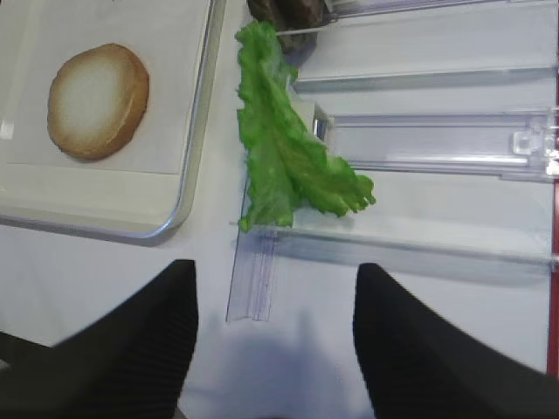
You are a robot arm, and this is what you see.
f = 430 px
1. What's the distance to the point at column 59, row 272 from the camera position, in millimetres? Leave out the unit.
347
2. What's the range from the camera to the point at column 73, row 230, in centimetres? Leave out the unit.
34.9
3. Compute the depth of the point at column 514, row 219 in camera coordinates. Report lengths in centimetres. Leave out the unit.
22.3
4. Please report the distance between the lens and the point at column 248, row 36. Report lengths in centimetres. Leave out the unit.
18.5
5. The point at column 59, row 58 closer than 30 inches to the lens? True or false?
True.
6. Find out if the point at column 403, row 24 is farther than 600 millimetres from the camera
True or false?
False.
